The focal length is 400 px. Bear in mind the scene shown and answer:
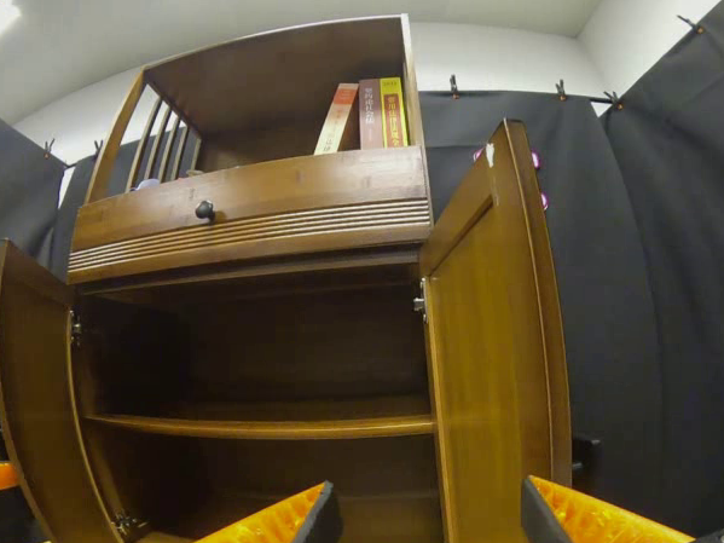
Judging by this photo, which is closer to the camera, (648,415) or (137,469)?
(137,469)

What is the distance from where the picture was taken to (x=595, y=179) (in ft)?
3.408

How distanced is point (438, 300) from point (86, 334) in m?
0.589

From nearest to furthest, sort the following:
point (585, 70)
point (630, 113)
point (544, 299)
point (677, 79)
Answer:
point (544, 299) < point (677, 79) < point (630, 113) < point (585, 70)

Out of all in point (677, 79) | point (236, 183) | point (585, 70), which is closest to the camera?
point (236, 183)

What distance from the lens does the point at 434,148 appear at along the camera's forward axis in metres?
1.144

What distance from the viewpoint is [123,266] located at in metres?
0.509

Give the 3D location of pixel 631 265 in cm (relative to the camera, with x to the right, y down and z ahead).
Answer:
(77.2, -3.6, 92.8)

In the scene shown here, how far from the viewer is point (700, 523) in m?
0.496

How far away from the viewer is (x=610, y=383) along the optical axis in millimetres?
848

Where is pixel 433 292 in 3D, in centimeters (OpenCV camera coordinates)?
(8.4, 2.7, 45.4)

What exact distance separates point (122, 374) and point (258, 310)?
346mm

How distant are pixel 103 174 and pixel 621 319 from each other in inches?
50.87

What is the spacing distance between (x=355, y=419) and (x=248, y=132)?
3.061 feet

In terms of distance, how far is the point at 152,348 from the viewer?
2.427 ft

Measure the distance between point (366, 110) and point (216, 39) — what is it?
205.7cm

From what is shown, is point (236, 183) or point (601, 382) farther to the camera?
point (601, 382)

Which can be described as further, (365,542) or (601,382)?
(601,382)

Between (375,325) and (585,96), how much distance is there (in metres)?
1.277

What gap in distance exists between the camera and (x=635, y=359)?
2.782 feet

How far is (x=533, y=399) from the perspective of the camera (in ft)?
0.553

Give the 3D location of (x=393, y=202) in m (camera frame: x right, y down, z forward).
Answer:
(0.038, -0.099, 0.481)

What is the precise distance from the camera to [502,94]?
121.7cm
